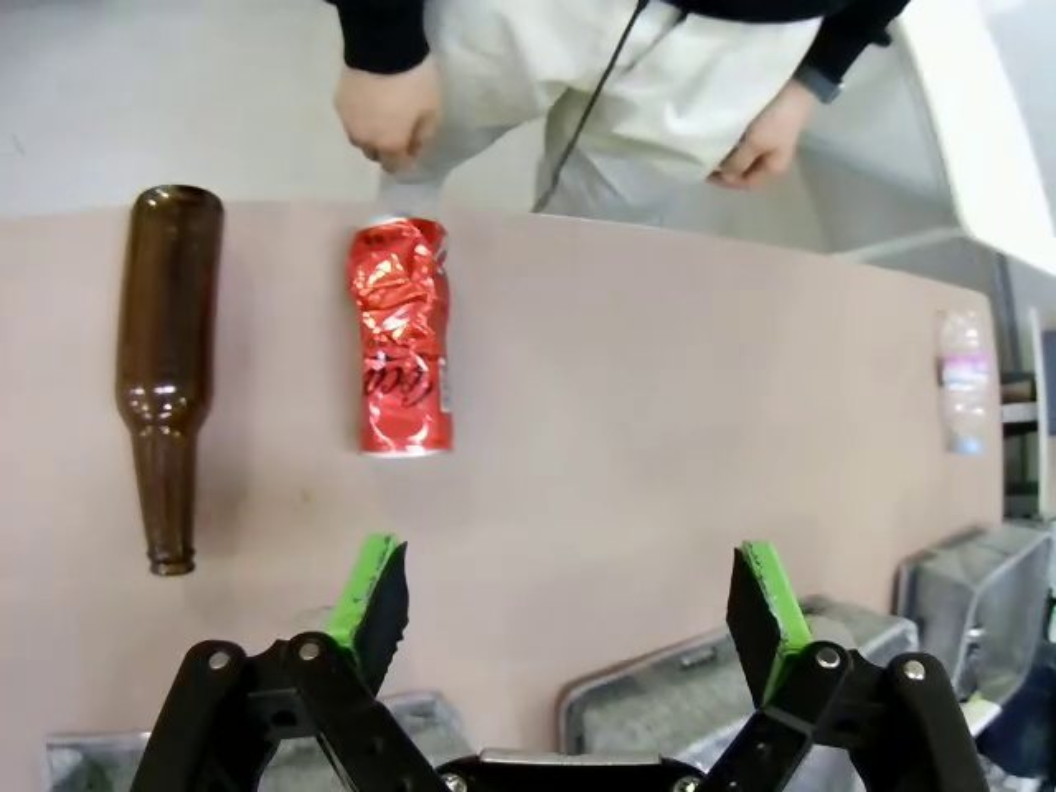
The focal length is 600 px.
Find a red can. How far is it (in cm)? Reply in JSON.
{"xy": [398, 281], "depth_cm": 30.4}
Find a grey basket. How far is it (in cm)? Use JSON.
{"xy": [974, 593], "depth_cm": 44.4}
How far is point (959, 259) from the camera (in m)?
2.161
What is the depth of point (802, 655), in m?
0.095
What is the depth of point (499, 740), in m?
0.358
